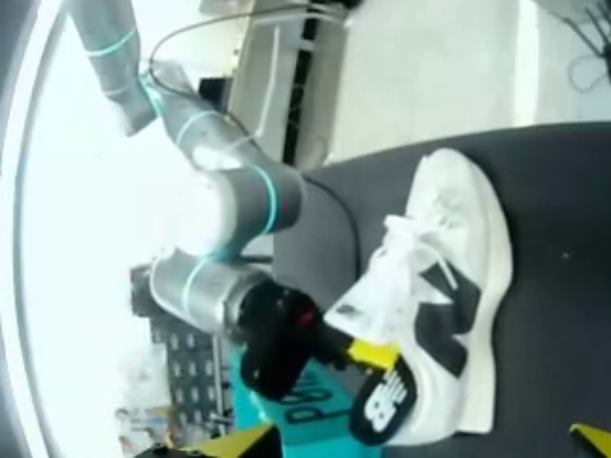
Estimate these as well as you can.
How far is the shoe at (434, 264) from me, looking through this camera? I'd estimate 32.9 cm.
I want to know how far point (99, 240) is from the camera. It's roughly 296.3 cm from the lens.
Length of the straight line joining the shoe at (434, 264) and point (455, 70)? 151.1 cm
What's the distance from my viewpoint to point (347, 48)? Depth: 271.0 cm.
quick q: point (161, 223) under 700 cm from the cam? yes
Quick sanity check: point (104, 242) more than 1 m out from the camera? yes
